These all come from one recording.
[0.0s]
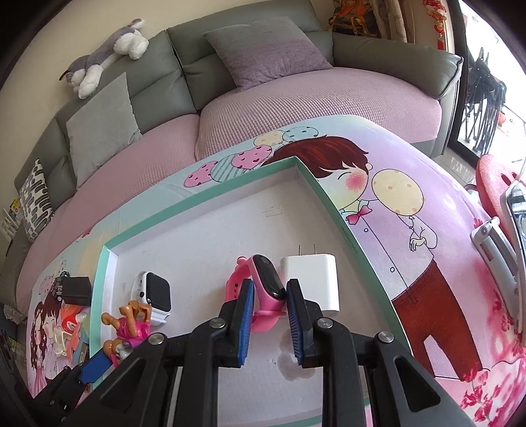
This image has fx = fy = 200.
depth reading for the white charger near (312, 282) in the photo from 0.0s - 0.132 meters
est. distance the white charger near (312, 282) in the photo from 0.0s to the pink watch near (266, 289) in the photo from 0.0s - 0.037 meters
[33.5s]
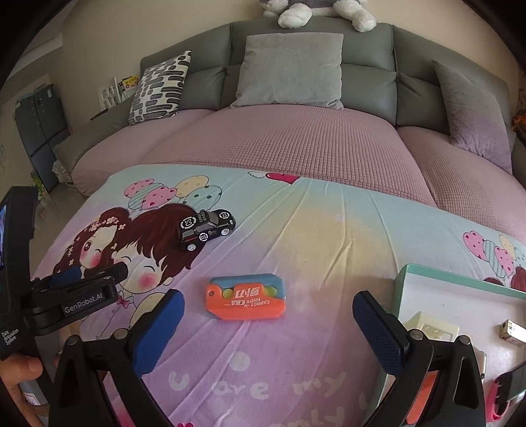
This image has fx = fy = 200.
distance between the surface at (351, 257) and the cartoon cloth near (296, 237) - 0.065 meters
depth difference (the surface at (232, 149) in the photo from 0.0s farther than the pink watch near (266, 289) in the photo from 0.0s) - 0.214 meters
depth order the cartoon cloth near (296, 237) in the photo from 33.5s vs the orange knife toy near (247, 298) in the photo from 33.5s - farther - The cartoon cloth
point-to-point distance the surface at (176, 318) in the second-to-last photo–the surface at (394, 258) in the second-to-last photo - 0.204 meters
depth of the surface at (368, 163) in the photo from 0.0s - 0.212 meters
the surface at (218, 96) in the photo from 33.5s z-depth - 0.807 meters
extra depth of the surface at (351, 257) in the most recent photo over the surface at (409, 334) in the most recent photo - 0.137 meters
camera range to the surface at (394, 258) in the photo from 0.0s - 0.144 meters
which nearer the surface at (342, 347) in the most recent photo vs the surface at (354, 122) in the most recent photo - The surface at (342, 347) in the most recent photo
